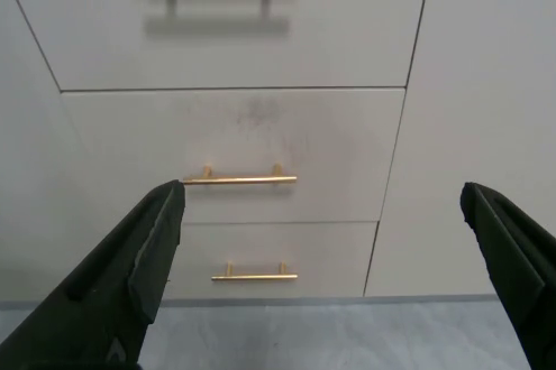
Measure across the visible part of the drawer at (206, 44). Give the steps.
Real size ≈ 37.1 cm
Edge pixels: (40, 44), (412, 44)
Size in pixels = 412 - 40 = 372 px
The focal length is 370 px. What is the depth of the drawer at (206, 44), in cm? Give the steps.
Distance from the camera = focal length * real size / size in pixels = 370 * 37.1 / 372 = 36.9 cm
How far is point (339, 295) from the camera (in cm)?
68.8
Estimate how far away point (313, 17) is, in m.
0.35
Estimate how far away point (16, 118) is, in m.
0.42
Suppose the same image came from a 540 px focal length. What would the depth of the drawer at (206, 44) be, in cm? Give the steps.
Distance from the camera = focal length * real size / size in pixels = 540 * 37.1 / 372 = 53.9 cm
